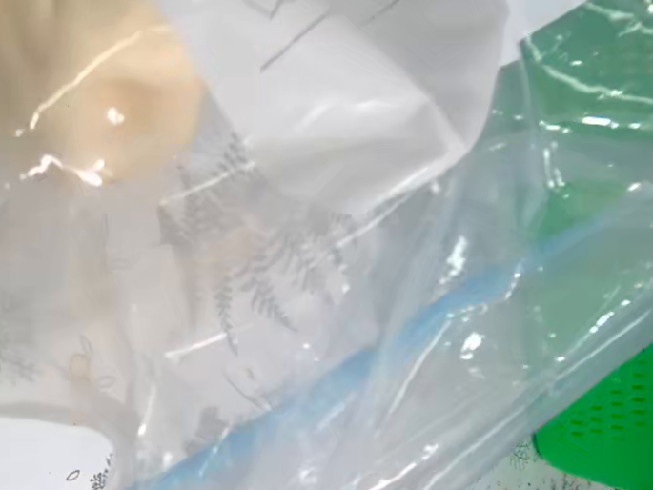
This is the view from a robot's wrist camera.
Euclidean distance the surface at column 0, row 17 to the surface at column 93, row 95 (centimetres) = 2.7
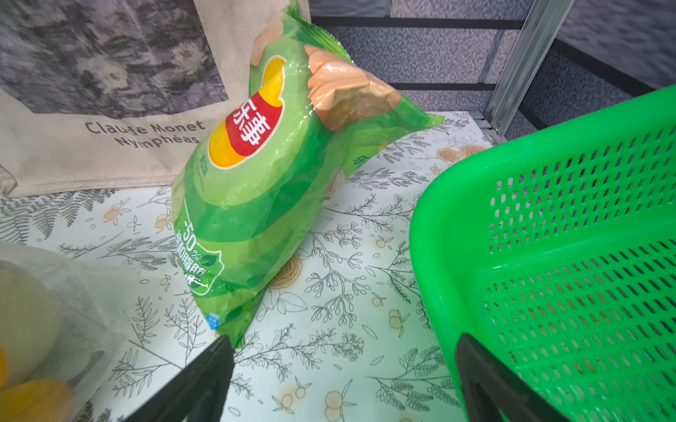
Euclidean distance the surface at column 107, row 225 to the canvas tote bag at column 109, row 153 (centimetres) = 7.8
